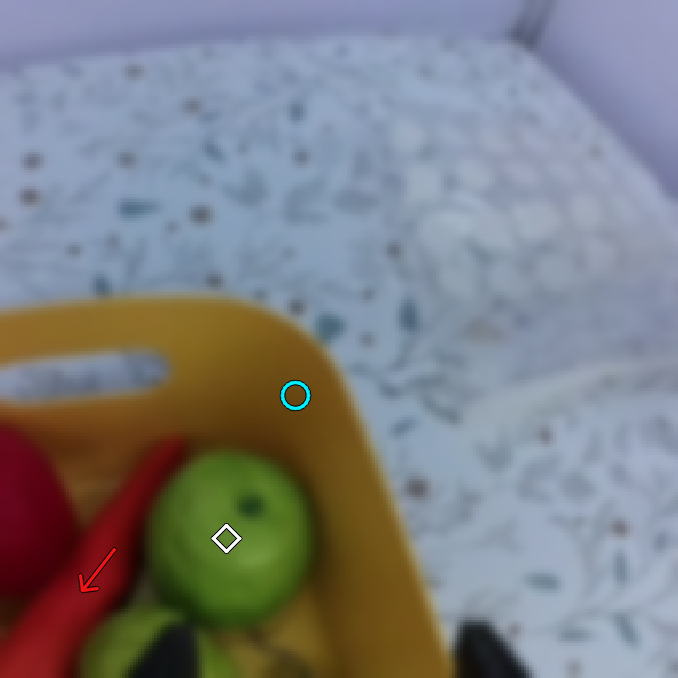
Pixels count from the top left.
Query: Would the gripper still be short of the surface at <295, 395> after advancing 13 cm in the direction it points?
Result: yes
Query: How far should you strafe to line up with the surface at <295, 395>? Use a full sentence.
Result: Lining my fingers up with the surface at <295, 395> takes a sideways move of 1.4 cm left.
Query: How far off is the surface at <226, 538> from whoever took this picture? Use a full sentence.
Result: The surface at <226, 538> appears at a camera distance of 23.9 cm.
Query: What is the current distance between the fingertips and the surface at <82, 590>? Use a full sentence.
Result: Measured from the fingertips, the surface at <82, 590> is 19.3 cm away.
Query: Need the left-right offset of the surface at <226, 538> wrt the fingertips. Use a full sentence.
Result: Centering the tool tip on the surface at <226, 538> calls for a sideways translation of 4.0 cm left.
